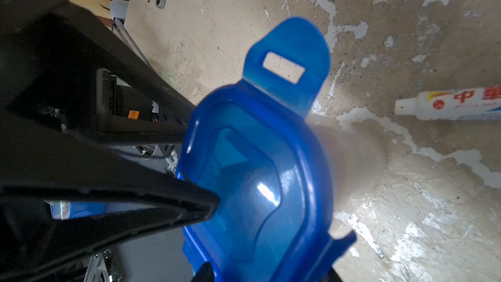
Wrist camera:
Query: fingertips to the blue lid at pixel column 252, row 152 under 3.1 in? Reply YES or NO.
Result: YES
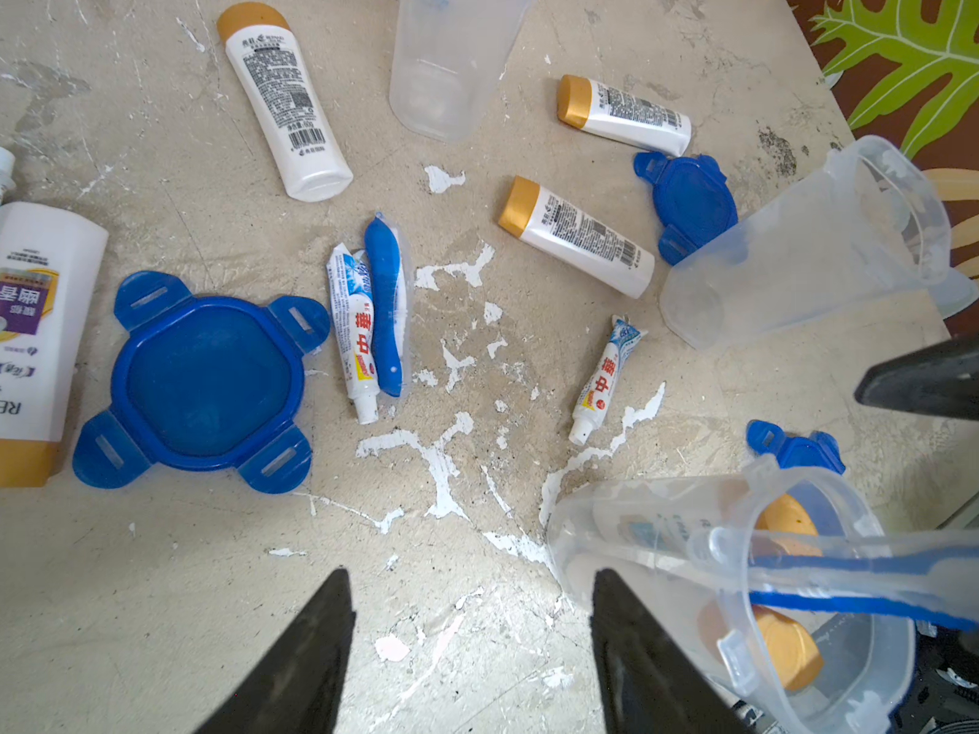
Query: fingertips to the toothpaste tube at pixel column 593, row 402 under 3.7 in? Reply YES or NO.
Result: NO
